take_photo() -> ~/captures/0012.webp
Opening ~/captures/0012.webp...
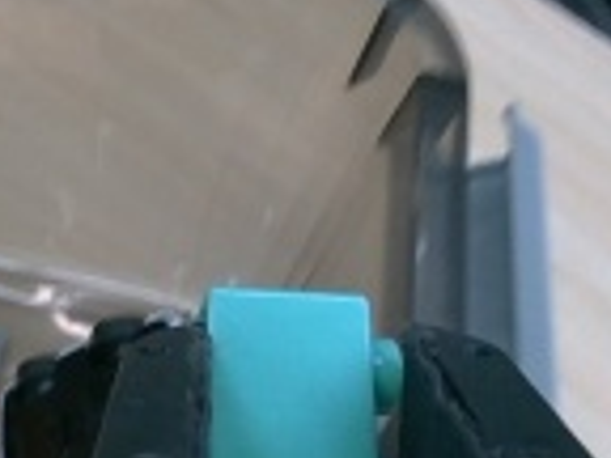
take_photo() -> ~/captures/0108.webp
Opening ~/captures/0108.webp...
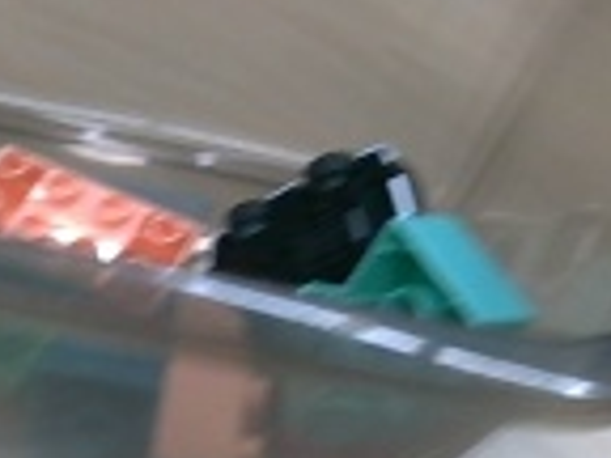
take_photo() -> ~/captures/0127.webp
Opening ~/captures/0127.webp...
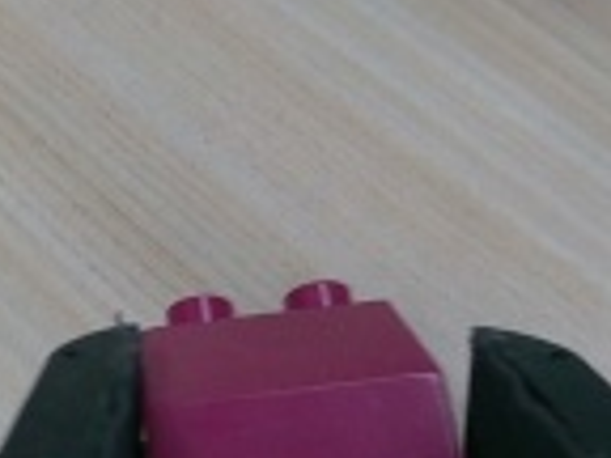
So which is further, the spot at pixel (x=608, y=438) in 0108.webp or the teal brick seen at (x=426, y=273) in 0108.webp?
spot at pixel (x=608, y=438) in 0108.webp
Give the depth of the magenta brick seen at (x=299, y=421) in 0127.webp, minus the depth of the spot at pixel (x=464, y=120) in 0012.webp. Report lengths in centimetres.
-9.9
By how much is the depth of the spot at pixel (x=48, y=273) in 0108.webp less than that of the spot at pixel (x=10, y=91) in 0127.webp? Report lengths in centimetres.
2.8
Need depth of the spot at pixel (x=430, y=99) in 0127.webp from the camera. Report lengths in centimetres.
15.4
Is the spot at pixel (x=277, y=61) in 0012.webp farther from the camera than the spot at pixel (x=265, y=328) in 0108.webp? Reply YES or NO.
YES
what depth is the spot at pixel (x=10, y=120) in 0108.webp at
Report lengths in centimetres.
29.8
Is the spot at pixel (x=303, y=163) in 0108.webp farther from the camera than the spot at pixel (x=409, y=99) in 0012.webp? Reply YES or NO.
YES
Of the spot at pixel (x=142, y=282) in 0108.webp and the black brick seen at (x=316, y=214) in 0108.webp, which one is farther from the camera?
black brick seen at (x=316, y=214) in 0108.webp
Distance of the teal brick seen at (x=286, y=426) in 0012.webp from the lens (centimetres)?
9.9
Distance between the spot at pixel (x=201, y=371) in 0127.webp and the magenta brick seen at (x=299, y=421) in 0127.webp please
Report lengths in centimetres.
1.1
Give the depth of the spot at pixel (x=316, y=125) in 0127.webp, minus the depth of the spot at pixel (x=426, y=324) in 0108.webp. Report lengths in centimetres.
2.4
